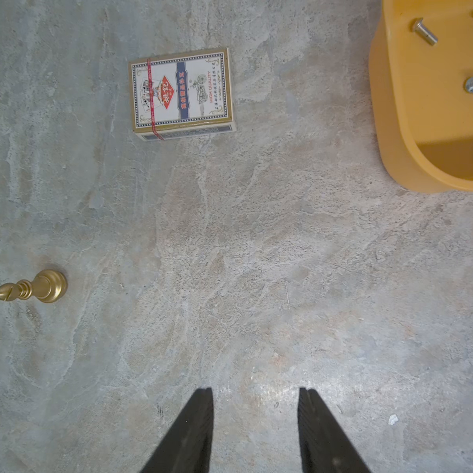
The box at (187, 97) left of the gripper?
Yes.
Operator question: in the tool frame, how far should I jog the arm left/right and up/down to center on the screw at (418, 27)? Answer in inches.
It's 5.2 inches right and 5.6 inches up.
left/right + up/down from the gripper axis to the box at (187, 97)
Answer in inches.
Move 2.3 inches left and 3.7 inches up.
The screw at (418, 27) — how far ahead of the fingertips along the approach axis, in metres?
Still 0.207 metres.
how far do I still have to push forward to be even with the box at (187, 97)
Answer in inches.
Estimated 7.5 inches.
